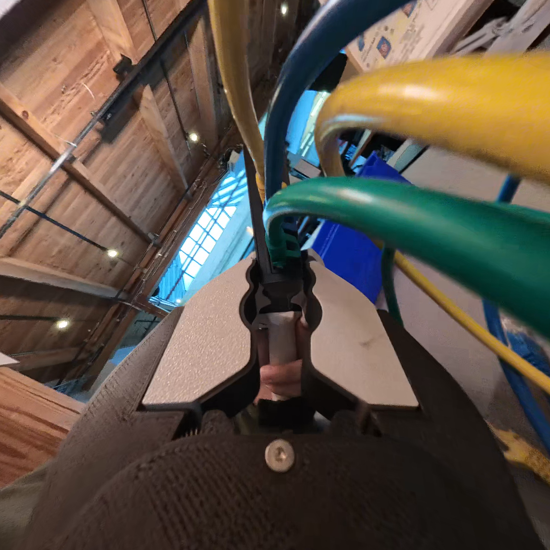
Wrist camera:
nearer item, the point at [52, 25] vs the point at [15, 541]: point at [15, 541]
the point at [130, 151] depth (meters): 3.77
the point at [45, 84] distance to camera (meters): 2.38
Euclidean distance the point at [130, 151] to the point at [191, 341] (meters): 4.60
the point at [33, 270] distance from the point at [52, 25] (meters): 2.31
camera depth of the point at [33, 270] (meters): 2.90
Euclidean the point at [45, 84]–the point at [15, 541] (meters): 3.46
